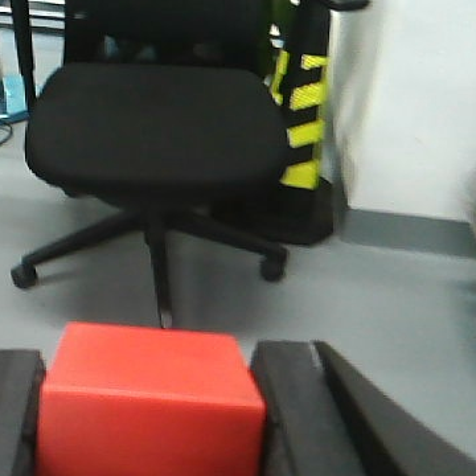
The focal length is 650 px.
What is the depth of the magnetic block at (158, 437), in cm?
9.3
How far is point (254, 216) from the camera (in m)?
1.682
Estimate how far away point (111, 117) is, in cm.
125.7
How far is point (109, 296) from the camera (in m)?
1.486
